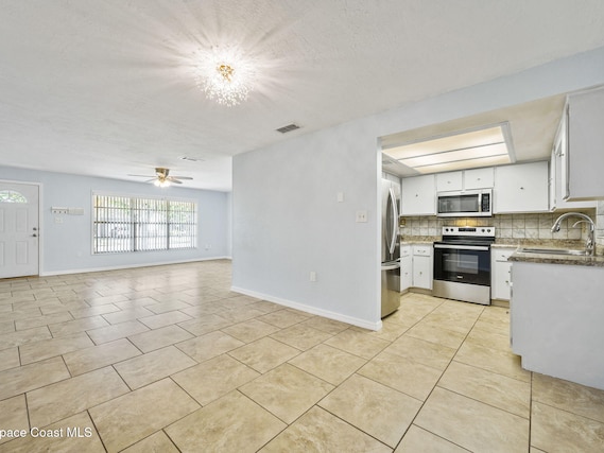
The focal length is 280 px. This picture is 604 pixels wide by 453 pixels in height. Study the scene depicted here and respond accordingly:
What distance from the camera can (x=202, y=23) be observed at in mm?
1642

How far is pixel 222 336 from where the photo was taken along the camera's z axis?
9.17 ft

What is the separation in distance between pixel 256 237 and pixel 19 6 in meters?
3.32

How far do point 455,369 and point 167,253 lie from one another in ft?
25.8

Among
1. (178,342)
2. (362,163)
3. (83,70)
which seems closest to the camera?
(83,70)

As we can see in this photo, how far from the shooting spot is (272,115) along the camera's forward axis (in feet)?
9.98

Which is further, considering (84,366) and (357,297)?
(357,297)

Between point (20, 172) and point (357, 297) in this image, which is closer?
point (357, 297)

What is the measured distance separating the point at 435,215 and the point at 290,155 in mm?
2875

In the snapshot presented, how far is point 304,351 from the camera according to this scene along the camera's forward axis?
2.52 meters

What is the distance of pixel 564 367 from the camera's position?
217cm

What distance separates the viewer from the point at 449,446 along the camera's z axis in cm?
148

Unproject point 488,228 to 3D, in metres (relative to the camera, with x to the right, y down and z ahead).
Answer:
(2.98, 0.04, 4.58)

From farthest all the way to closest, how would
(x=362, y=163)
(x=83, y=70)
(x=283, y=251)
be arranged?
(x=283, y=251)
(x=362, y=163)
(x=83, y=70)

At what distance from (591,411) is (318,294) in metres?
2.37

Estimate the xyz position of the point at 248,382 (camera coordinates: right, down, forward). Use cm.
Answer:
(-39, 115, 200)

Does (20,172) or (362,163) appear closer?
(362,163)

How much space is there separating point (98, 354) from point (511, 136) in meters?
4.59

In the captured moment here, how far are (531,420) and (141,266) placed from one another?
26.5 feet

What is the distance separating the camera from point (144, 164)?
5.38 m

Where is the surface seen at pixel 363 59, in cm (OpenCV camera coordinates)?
(45, -124, 208)

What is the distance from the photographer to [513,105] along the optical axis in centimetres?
232

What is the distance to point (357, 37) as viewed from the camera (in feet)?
6.01
